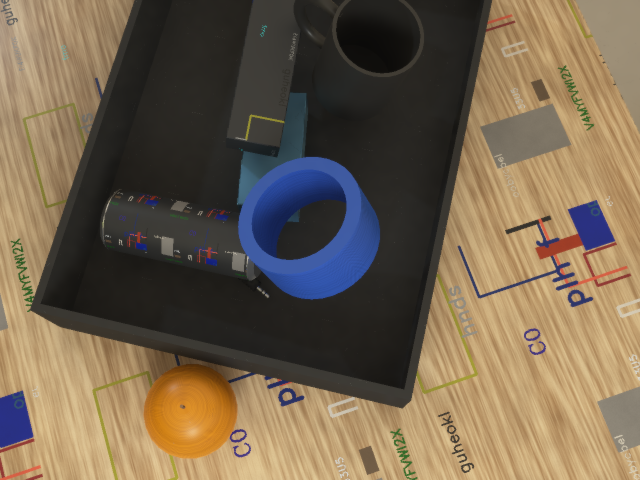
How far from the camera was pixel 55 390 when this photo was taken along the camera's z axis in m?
0.69

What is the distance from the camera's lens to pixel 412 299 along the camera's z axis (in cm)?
70.8

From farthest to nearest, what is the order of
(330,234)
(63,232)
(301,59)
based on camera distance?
(301,59) > (330,234) > (63,232)

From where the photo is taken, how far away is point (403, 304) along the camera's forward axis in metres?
0.71

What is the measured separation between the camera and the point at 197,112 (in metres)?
0.76

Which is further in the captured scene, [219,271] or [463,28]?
[463,28]

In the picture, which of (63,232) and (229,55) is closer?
(63,232)

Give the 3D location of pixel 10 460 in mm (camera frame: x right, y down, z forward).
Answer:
(-254, 181, 676)

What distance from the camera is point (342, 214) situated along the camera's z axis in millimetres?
729

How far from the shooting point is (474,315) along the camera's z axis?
0.71 m

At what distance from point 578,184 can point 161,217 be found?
1.210ft

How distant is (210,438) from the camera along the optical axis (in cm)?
62.6

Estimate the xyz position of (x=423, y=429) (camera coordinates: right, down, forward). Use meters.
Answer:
(0.086, 0.157, 0.680)

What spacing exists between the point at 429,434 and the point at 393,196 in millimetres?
208

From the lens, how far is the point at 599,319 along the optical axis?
70.4 centimetres

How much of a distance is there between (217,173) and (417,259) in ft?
0.64

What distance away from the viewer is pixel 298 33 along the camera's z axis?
2.243 feet

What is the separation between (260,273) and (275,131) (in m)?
0.13

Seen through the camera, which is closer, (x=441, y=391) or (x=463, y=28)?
(x=441, y=391)

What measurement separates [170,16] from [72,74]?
10.8 centimetres

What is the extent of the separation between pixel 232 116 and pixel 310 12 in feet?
0.58

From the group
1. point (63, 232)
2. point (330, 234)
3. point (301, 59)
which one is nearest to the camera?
point (63, 232)

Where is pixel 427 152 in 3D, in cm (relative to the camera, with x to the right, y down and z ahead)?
(9.7, -7.9, 74.5)
